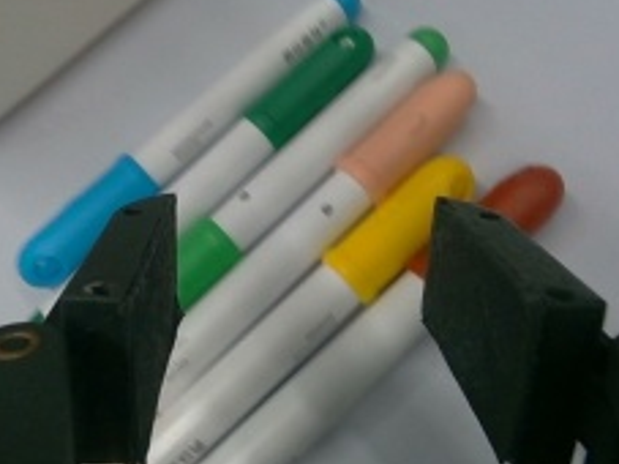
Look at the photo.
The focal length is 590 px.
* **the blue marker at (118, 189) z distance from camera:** 17.0 cm
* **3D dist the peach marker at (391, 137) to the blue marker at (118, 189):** 8.1 cm
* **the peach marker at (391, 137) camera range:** 17.0 cm
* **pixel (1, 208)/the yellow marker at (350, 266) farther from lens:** pixel (1, 208)
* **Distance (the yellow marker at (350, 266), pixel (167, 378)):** 5.6 cm
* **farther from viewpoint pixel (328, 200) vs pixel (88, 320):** pixel (328, 200)
